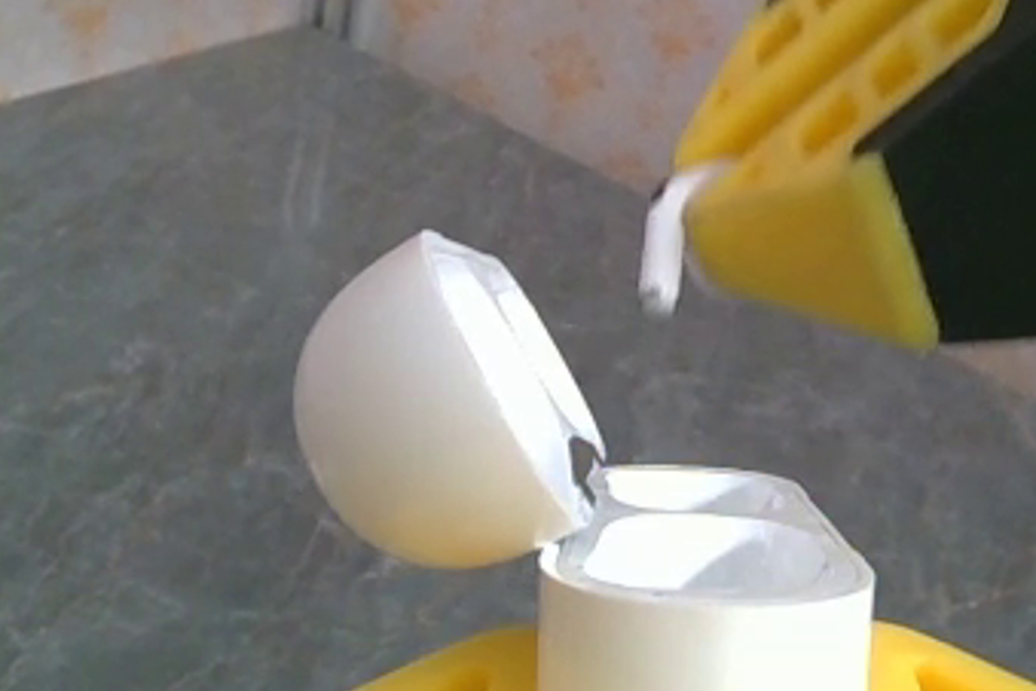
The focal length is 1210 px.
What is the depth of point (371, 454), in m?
0.070
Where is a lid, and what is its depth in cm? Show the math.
Location: (444, 426)
Opposite edges: (366, 272), (508, 557)
Size in pixels = sqrt((508 - 366)^2 + (557 - 272)^2) = 318 px
Real size ≈ 1.9 cm
Distance from the camera = focal length * real size / size in pixels = 1210 * 1.9 / 318 = 7.2 cm
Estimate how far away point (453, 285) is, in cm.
7.1
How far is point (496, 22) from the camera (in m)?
0.863
